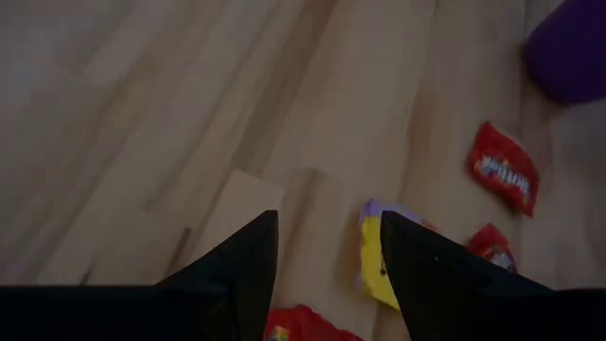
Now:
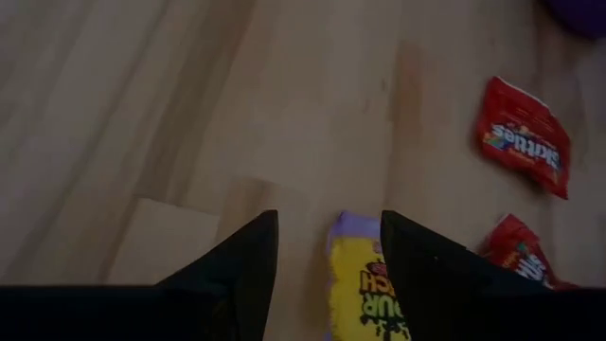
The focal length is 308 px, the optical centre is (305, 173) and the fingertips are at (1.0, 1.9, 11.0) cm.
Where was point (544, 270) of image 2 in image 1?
[510, 263]
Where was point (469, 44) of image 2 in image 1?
[470, 93]
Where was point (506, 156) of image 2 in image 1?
[489, 180]
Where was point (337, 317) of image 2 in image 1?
[365, 268]
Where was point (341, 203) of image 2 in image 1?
[370, 192]
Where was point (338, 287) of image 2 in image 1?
[366, 247]
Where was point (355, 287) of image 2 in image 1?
[378, 249]
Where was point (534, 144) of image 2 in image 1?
[512, 174]
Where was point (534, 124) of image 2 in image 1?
[513, 160]
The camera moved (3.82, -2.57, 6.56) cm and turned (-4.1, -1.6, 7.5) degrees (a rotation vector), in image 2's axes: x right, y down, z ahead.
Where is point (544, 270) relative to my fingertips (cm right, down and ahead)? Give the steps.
In image 1: (510, 263)
Lens distortion: small
Corrected for the turn = (510, 263) rotated by (4.1, 1.6, -7.5) degrees = (528, 213)
Disparity in y = 213 - 270 = -57 px
Pixels from centre = 213 - 173 = 40 px
Depth = (focal length * move down - pixels from centre * move ahead) / disparity = (308 * (-2.57) - 40 * 6.56) / (-57) = (-791.56 - 262.4) / (-57) = -1053.96 / (-57) = 18.5 cm
Right of the camera: about 14.6 cm
Down from the camera: about 5.9 cm
Offset = (right, down, depth) - fingertips = (14.6, 5.9, 18.5) - (1.0, 1.9, 11.0) = (13.6, 4.0, 7.5) cm
Would closing now pinch that exact spot? no
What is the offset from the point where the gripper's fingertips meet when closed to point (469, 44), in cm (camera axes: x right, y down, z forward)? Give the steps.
In image 1: (470, 93)
Lens distortion: small
Corrected for the turn = (470, 93) rotated by (4.1, 1.6, -7.5) degrees = (472, 45)
Disparity in x = 472 - 469 = 3 px, too small to triangulate
Depth by eye: about 25.5 cm
Right of the camera: about 13.8 cm
Down from the camera: about -10.9 cm
Offset = (right, down, depth) - fingertips = (13.8, -10.9, 25.5) - (1.0, 1.9, 11.0) = (12.8, -12.8, 14.5) cm
Would closing now pinch that exact spot? no
